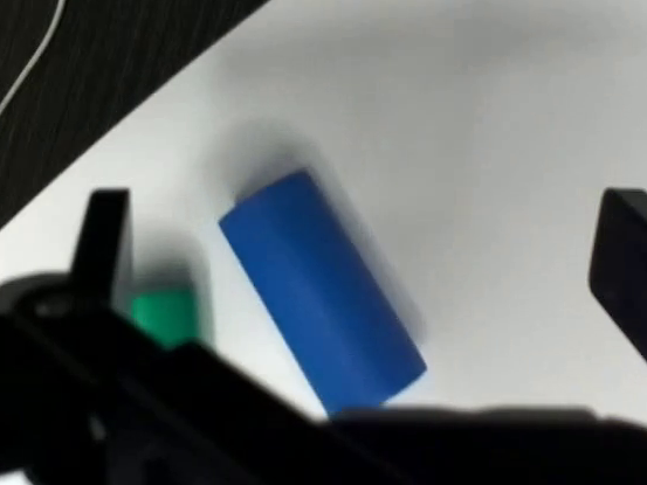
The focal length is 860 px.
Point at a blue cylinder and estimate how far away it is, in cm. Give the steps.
Position in the image: (345, 333)
Edge pixels: (276, 323), (367, 269)
Span in the image = sqrt((367 - 276)^2 + (323 - 269)^2) = 106 px
Physical span ≈ 2.8 cm
Distance = focal length * physical span / span in the image = 860 * 2.8 / 106 = 22.7 cm
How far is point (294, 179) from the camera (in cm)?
23.4
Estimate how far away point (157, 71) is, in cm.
104.8
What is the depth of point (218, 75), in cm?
26.1
